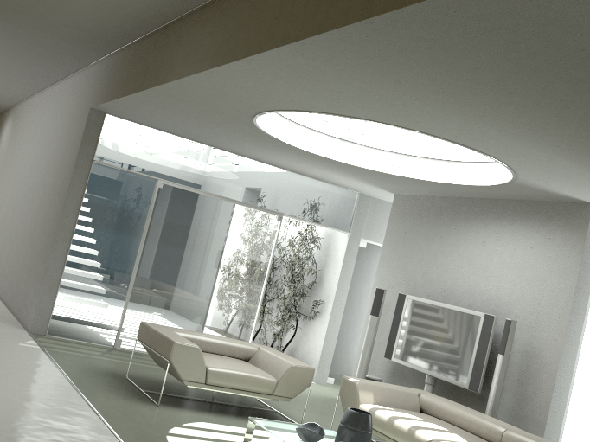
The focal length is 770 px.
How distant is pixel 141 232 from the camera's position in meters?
9.30

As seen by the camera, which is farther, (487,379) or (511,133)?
(487,379)

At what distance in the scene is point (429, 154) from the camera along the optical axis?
8.24 metres

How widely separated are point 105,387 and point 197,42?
317cm

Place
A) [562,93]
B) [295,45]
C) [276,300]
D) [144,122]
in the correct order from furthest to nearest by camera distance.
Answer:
[276,300], [144,122], [295,45], [562,93]

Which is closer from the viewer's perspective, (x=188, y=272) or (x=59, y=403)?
(x=59, y=403)

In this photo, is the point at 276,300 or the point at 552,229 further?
the point at 276,300

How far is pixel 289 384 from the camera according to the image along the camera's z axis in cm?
724

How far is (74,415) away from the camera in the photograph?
5622 mm

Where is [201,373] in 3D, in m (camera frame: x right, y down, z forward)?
(-0.83, 1.35, 6.81)

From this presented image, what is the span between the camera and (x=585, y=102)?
427 centimetres

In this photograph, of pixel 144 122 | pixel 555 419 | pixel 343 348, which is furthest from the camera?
pixel 343 348

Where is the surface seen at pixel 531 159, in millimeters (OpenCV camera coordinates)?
(1835, -479, 6024)

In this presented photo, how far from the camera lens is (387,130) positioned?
7539 mm

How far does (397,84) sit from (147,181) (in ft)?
16.9

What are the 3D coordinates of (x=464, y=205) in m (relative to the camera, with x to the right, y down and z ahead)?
(1.93, -0.18, 8.79)

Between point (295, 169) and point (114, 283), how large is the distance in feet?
8.96

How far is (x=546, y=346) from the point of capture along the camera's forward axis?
7331mm

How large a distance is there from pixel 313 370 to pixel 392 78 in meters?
3.55

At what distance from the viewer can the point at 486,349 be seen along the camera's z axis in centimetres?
765

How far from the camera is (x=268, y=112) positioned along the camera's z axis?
6.59 m

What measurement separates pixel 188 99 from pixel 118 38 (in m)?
1.43

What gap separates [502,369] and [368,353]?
2247 millimetres
